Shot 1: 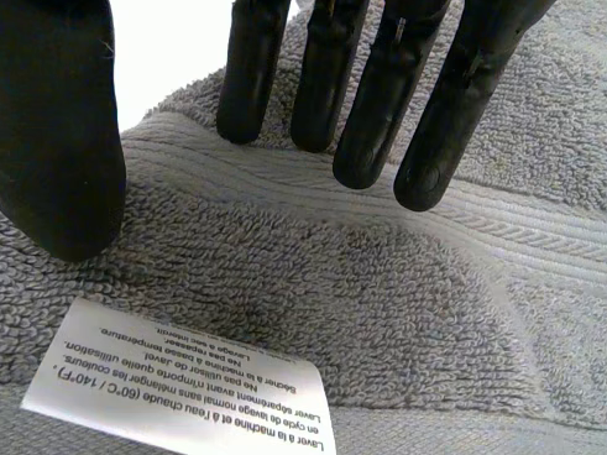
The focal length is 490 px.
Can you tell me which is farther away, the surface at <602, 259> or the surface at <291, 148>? surface at <602, 259>
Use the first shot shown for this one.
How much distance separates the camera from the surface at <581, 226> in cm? 19.9
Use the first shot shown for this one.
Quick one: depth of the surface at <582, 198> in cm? 20.1
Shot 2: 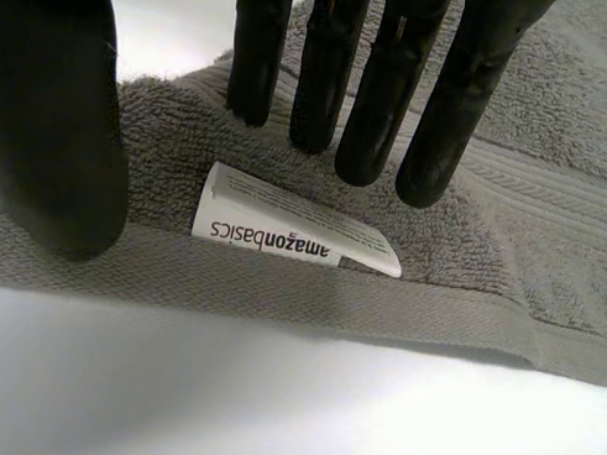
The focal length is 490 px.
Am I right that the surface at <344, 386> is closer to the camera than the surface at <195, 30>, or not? yes
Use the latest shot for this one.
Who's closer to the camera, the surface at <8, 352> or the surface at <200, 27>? surface at <8, 352>
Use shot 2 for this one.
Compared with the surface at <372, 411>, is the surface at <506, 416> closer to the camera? no
